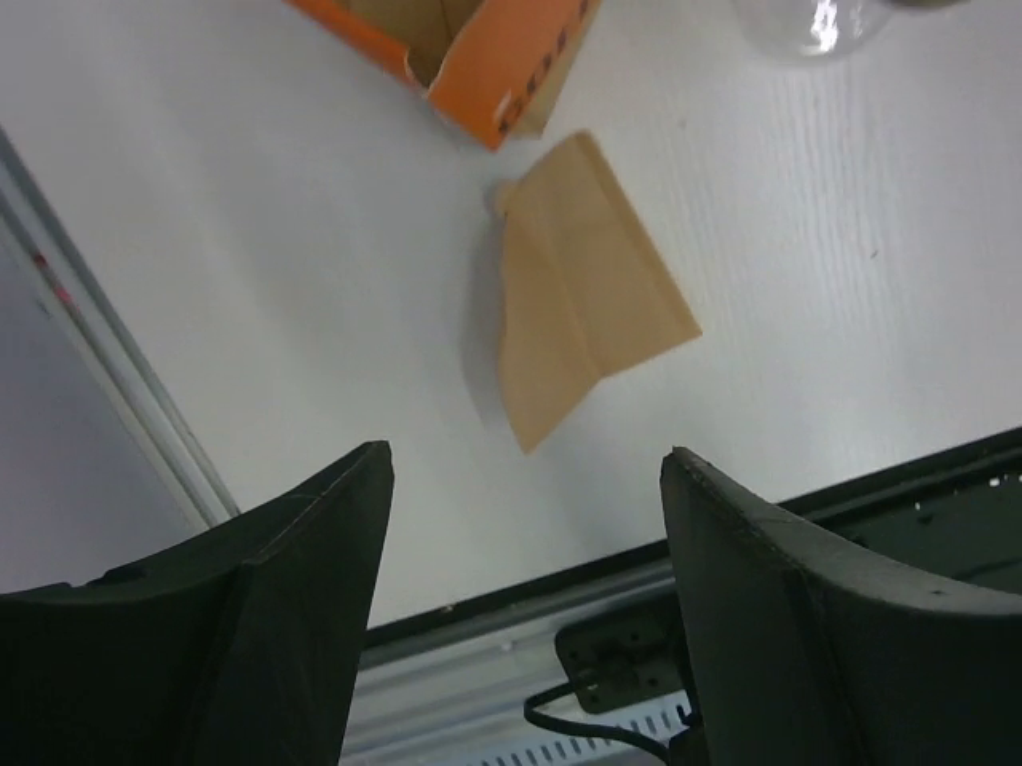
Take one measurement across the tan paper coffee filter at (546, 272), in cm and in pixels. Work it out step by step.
Real size: about 10.6 cm
Endpoints: (502, 193), (604, 376)
Size in the image = sqrt((604 - 502)^2 + (376 - 193)^2) = 210 px
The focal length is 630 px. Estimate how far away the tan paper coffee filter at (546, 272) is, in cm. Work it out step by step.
Depth = focal length * real size / size in the image = 630 * 10.6 / 210 = 31.8 cm
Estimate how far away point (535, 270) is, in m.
0.307
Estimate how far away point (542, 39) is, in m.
0.228
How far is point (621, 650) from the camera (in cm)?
39.4
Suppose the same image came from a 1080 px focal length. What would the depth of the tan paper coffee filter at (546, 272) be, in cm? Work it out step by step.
Depth = focal length * real size / size in the image = 1080 * 10.6 / 210 = 54.5 cm
